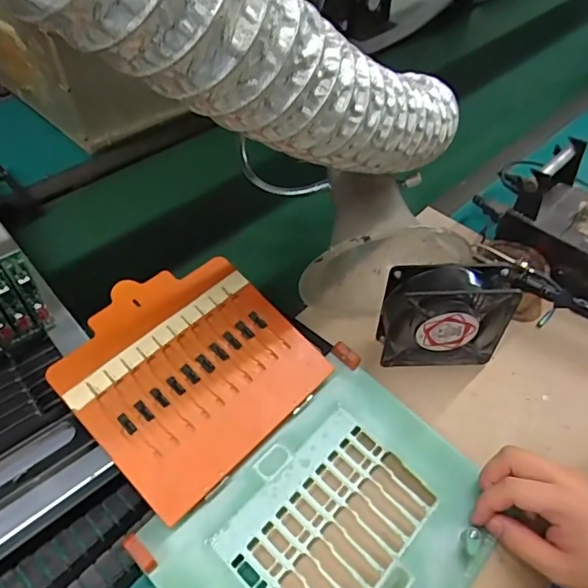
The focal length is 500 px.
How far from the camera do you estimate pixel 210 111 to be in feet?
0.858

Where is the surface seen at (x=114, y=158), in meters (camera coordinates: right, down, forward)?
(-0.284, -0.215, 0.798)

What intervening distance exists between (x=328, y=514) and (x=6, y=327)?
319 mm

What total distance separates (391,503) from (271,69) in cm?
36.4

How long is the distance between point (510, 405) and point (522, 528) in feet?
0.433

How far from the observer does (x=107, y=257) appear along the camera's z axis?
0.676 metres

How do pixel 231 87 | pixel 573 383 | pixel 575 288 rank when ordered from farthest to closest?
1. pixel 575 288
2. pixel 573 383
3. pixel 231 87

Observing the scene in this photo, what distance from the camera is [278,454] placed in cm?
44.7

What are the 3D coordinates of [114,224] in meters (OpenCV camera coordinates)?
(-0.283, -0.111, 0.794)

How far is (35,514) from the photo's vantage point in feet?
1.302

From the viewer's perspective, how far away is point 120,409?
42.0cm

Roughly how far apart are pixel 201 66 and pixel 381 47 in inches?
41.33

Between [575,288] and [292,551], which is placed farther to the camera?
[575,288]

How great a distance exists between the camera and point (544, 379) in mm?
537

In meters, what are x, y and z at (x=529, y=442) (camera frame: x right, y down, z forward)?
(0.229, 0.144, 0.490)

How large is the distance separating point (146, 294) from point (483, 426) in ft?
1.155

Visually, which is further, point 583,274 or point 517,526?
point 583,274

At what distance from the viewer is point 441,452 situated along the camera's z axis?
18.47 inches

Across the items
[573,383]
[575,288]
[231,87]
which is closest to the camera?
[231,87]

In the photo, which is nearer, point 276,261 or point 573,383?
point 573,383

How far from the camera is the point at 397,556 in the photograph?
411 millimetres

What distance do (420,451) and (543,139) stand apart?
24.60 inches

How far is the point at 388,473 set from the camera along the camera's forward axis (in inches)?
17.81
